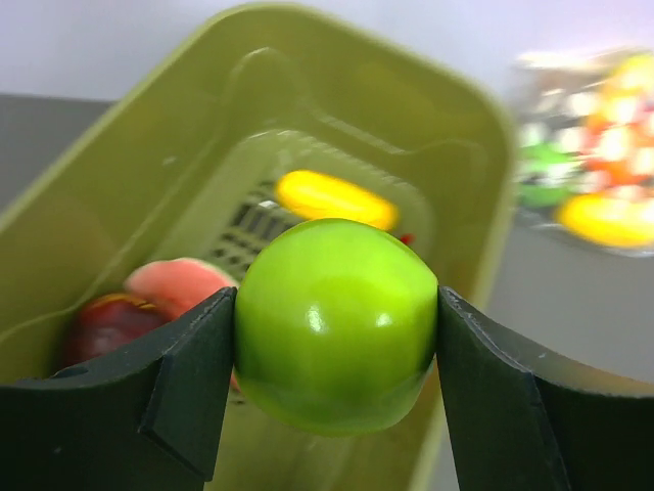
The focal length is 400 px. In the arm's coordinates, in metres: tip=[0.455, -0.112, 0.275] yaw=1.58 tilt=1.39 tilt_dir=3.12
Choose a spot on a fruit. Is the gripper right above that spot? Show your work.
Fruit: at (337, 297)
Going straight down, the gripper lands at: (334, 297)
Error right in the picture ≈ -0.003 m
Error up in the picture ≈ -0.011 m
Picture right, in the arm's axes = (cos(yaw), sin(yaw)) = (cos(1.58), sin(1.58)) = (-0.009, 1.000)
Picture up, in the arm's axes = (-sin(yaw), cos(yaw)) = (-1.000, -0.009)
Move = error right × picture right + error up × picture up = -0.003 × (-0.009, 1.000) + (-0.011) × (-1.000, -0.009) = (0.011, -0.003) m
New position = tip + move = (0.455, -0.112) + (0.011, -0.003) = (0.466, -0.115) m
Length of the move = √(0.011² + (-0.003)²) = 0.011 m
Lined up (within 0.02 m)? 0.011 < 0.02, so yes
